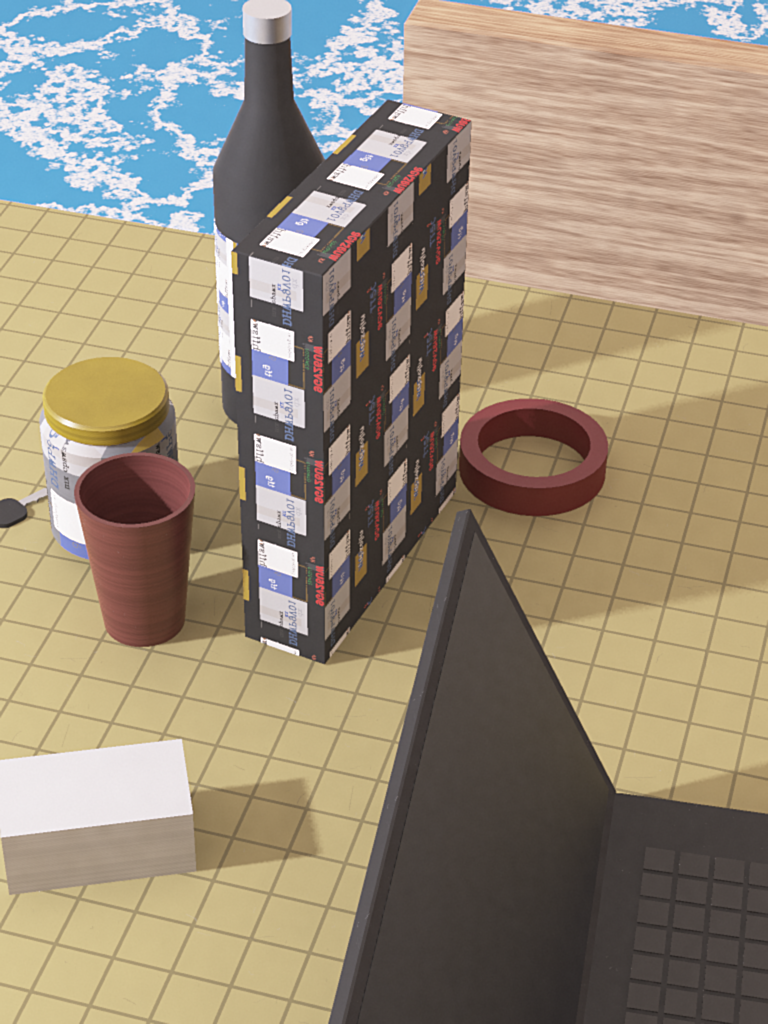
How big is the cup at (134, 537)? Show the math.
Actual size ≈ 11.9 cm
Edges: (134, 453), (134, 646)
Size in the image = 646 - 453 = 193 px
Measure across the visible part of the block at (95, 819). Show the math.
Actual size ≈ 7.2 cm
Edges: (87, 750), (103, 882)
Size in the image = sqrt((103 - 87)^2 + (882 - 750)^2) = 133 px
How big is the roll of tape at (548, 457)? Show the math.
Actual size ≈ 9.8 cm
Edges: (459, 457), (606, 457)
Size in the image = 606 - 459 = 147 px
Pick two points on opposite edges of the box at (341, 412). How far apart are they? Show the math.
Actual size ≈ 31.5 cm
Edges: (331, 655), (353, 132)
Size in the image = sqrt((353 - 331)^2 + (655 - 132)^2) = 523 px
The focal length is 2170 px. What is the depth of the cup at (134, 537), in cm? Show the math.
Depth = focal length * actual size / size in the image = 2170 * 11.9 / 193 = 133.8 cm
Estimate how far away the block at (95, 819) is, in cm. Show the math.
Depth = focal length * actual size / size in the image = 2170 * 7.2 / 133 = 117.5 cm
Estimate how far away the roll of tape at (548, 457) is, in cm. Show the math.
Depth = focal length * actual size / size in the image = 2170 * 9.8 / 147 = 144.7 cm
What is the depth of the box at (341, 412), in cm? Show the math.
Depth = focal length * actual size / size in the image = 2170 * 31.5 / 523 = 130.7 cm
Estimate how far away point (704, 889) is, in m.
1.17
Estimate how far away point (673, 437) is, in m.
1.50
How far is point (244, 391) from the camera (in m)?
1.22
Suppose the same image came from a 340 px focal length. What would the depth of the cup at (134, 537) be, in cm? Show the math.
Depth = focal length * actual size / size in the image = 340 * 11.9 / 193 = 21.0 cm
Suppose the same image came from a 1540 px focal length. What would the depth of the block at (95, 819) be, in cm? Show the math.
Depth = focal length * actual size / size in the image = 1540 * 7.2 / 133 = 83.4 cm
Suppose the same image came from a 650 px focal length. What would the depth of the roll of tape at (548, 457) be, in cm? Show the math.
Depth = focal length * actual size / size in the image = 650 * 9.8 / 147 = 43.3 cm
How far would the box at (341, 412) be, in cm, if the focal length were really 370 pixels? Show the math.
Depth = focal length * actual size / size in the image = 370 * 31.5 / 523 = 22.3 cm
